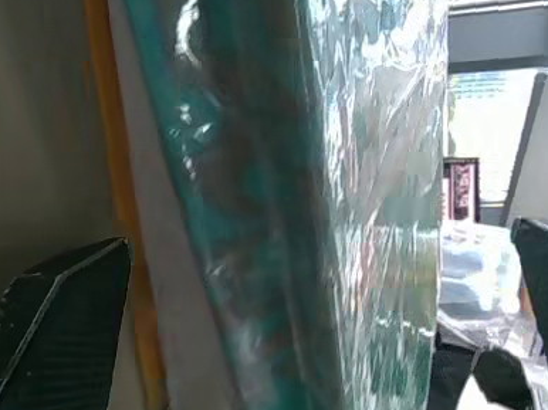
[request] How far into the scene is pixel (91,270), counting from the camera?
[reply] It's about 3 inches away.
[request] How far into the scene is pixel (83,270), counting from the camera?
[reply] It's about 3 inches away.
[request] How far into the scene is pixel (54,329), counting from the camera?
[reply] It's about 3 inches away.
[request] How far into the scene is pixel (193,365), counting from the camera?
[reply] It's about 4 inches away.
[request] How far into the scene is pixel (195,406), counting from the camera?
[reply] It's about 4 inches away.
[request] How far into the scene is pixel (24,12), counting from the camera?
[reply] It's about 3 inches away.
